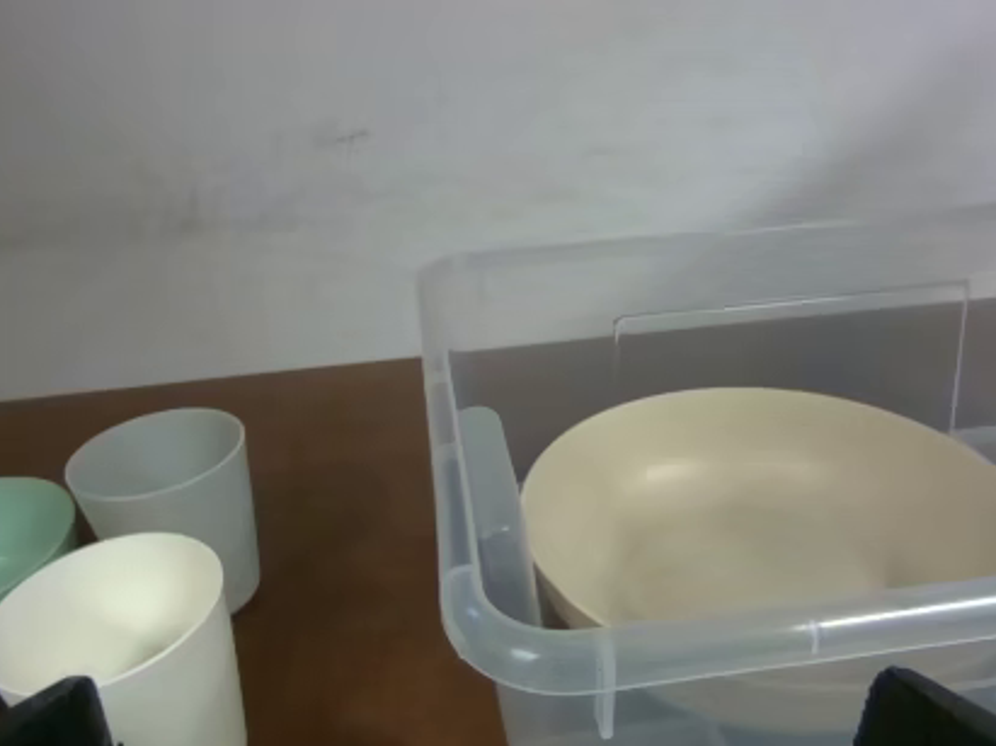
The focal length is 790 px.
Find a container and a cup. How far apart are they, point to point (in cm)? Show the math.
Container: at (989, 318), depth ≈ 42.3 cm
Cup: at (156, 468), depth ≈ 37.2 cm
Gap across the image ≈ 43.6 cm
Depth gap = 42.3 - 37.2 = 5.1 cm
Total distance = √(gap across the image² + depth gap²) = √(43.6² + 5.1²) = 43.9 cm
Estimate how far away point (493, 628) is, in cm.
15.8
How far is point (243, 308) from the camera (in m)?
0.590
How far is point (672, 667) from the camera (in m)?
0.152
